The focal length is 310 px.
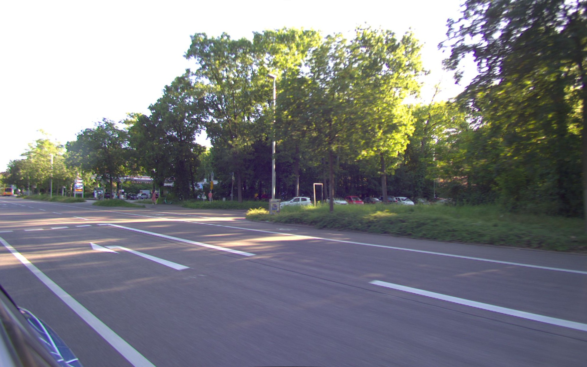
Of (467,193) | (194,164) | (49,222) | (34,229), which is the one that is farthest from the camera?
(194,164)

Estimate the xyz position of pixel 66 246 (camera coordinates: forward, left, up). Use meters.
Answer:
(8.45, 6.17, -1.71)

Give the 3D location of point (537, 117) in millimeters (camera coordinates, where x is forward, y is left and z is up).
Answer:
(9475, -7734, 1964)

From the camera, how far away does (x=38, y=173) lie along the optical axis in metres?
63.3

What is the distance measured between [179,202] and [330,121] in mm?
32741

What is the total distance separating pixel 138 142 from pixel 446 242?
38.1 metres

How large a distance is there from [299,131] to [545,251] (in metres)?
9.51

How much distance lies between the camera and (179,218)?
792 inches

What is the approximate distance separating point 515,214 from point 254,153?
32.5 m

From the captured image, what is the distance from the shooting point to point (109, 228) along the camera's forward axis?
42.0 feet

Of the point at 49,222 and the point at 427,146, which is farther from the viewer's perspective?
the point at 427,146

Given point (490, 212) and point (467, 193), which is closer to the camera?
point (490, 212)

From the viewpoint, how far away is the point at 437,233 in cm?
1070

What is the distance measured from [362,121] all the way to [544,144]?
6.12 metres

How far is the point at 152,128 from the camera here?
39608 mm

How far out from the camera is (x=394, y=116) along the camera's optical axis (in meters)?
13.4

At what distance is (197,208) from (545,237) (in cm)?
3038

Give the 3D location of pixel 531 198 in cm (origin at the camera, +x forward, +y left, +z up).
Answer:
(1715, -1363, -90)

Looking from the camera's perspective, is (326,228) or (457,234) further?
(326,228)

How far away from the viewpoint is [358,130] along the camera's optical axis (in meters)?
13.6

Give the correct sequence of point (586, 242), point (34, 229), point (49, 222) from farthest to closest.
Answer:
point (49, 222)
point (34, 229)
point (586, 242)

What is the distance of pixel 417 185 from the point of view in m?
48.3

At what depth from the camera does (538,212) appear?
51.3 feet
